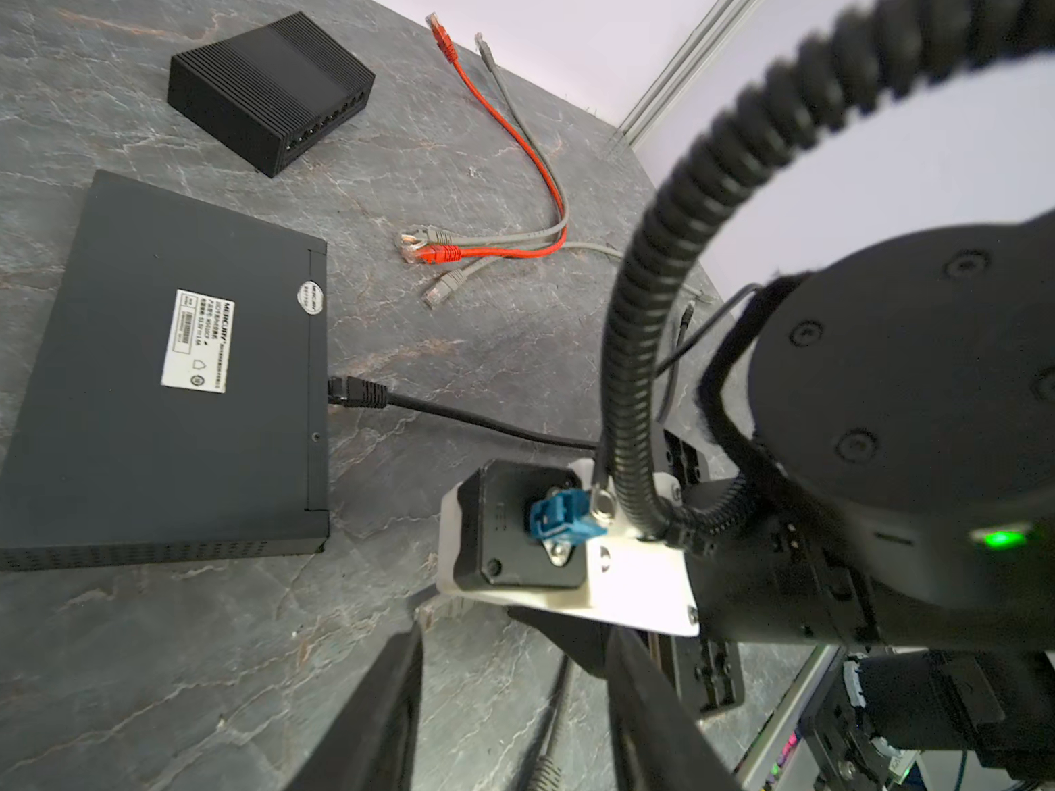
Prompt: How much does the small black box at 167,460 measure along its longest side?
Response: Approx. 157mm.

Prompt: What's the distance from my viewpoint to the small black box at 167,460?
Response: Approx. 169mm.

